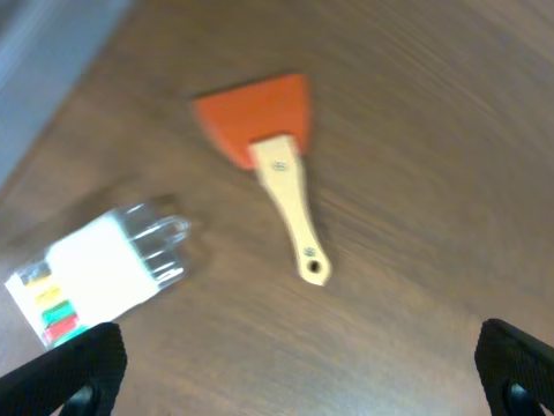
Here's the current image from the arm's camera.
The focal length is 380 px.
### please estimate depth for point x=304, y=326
12.7 inches

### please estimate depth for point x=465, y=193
13.8 inches

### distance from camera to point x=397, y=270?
13.2 inches

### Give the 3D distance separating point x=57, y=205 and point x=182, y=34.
6.9 inches

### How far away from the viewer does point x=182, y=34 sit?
12.9 inches

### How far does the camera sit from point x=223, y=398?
12.3 inches

